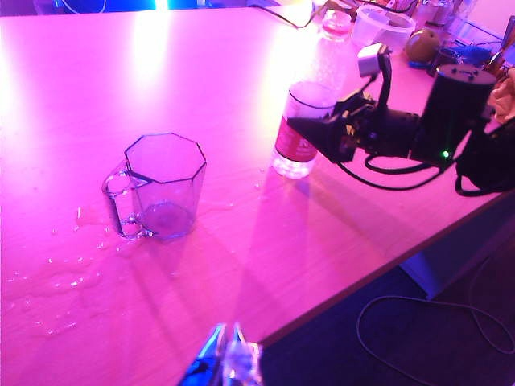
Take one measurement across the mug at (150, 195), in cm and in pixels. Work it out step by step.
Actual span ≈ 12.2 cm
Opposite edges: (141, 235), (164, 133)
Apparent span = √((164 − 141)² + (235 − 133)²) = 105 px
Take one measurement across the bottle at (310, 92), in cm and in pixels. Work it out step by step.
Actual span ≈ 5.9 cm
Opposite edges: (291, 85), (335, 102)
Apparent span = √((335 − 291)² + (102 − 85)²) = 47 px
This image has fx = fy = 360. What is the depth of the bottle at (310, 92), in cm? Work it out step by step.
Depth = focal length × actual span ÷ apparent span = 360 × 5.9 ÷ 47 = 45.2 cm
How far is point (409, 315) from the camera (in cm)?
145.5
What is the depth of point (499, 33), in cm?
119.6
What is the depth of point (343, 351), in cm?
129.7
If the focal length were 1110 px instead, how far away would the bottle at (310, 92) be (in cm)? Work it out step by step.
Depth = focal length × actual span ÷ apparent span = 1110 × 5.9 ÷ 47 = 139.3 cm
